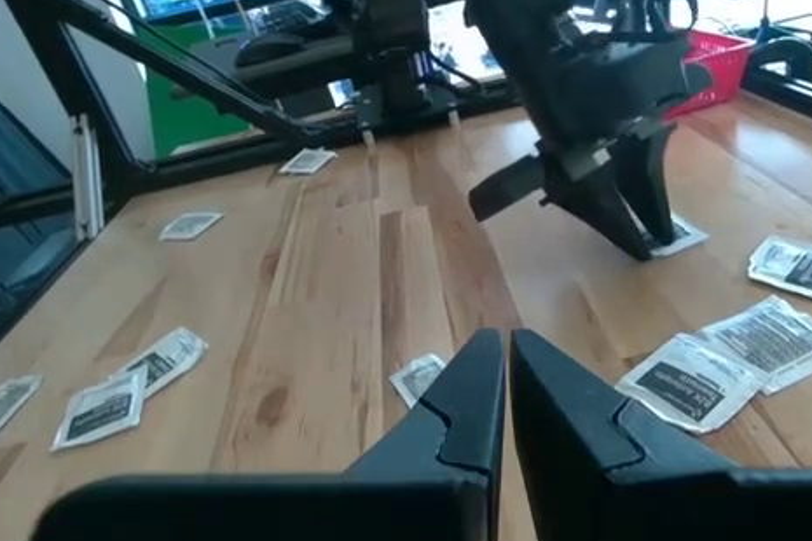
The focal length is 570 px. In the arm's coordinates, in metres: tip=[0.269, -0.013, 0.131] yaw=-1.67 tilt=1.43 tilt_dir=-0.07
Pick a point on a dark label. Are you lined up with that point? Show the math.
Dark label: at (674, 384)
Going straight down, the gripper lands: below the picture
Error right in the picture ≈ 0.068 m
Error up in the picture ≈ 0.127 m
Picture right, in the arm's axes = (cos(yaw), sin(yaw)) = (cos(-1.67), sin(-1.67)) = (-0.099, -0.995)
Picture up, in the arm's axes = (-sin(yaw), cos(yaw)) = (0.995, -0.099)
Move = error right × picture right + error up × picture up = 0.068 × (-0.099, -0.995) + 0.127 × (0.995, -0.099) = (0.120, -0.080) m
Target = tip + move = (0.269, -0.013) + (0.120, -0.080) = (0.389, -0.093) m
Length of the move = √(0.120² + (-0.080)²) = 0.144 m
Lined up (within 0.02 m)? 0.144 ≥ 0.02, so no
